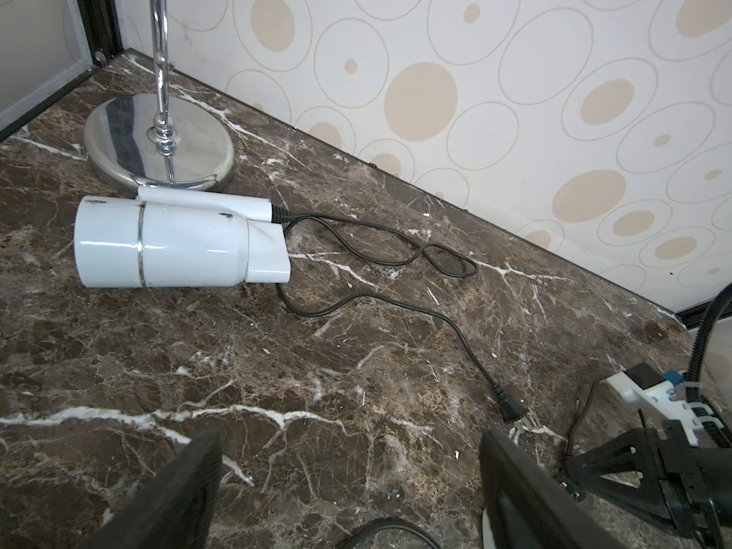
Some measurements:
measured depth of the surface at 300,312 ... 31 centimetres
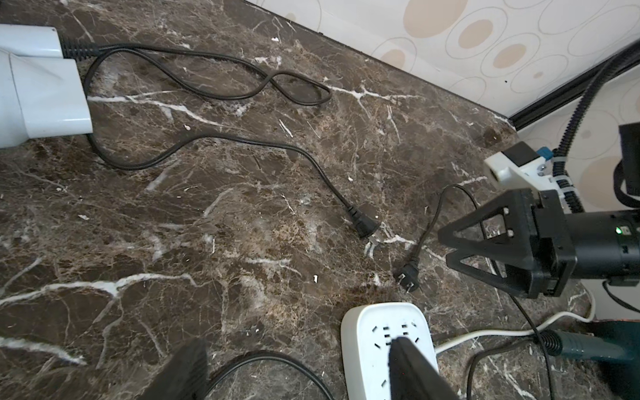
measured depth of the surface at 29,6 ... 25 centimetres
